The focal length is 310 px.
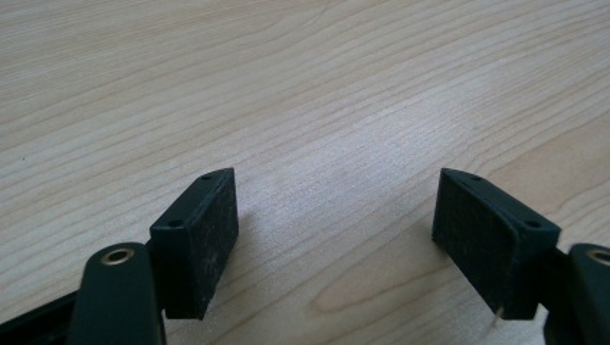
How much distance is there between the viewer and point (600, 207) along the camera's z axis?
0.065 meters

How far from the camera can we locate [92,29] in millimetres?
81

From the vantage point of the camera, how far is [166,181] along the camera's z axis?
0.064m

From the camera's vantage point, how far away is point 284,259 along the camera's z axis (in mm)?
58

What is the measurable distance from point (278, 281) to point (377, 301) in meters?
0.018

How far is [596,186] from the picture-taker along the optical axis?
6.7 cm

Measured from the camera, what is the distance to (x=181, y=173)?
65 mm

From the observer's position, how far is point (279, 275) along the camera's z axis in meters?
0.057

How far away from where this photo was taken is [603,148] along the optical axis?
0.071 meters

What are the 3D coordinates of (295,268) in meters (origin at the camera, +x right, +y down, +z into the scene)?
(-0.001, 0.018, 0.057)

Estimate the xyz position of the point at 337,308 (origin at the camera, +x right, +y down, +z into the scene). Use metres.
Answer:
(0.006, 0.024, 0.055)

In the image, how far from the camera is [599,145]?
0.071 metres

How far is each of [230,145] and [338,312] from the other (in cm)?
4.0

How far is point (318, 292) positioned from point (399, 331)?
0.015 meters

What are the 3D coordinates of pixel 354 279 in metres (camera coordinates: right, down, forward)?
(0.009, 0.020, 0.058)
